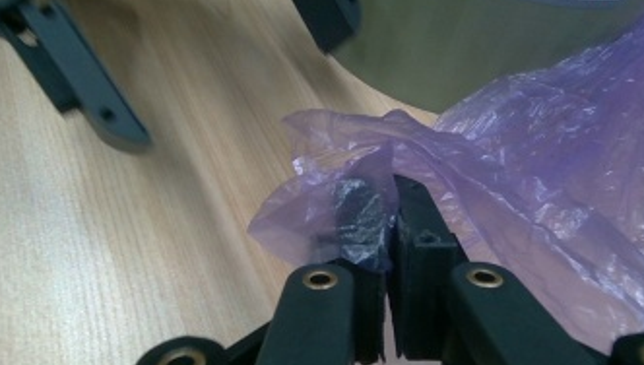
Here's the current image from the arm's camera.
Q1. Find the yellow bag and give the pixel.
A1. Not in the image

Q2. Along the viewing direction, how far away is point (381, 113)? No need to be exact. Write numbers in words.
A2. Twenty centimetres

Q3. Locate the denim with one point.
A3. Not in this picture

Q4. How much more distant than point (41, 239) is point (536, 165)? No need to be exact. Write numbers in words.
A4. Three centimetres

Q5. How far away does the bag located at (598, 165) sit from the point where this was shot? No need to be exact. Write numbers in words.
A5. Eighteen centimetres

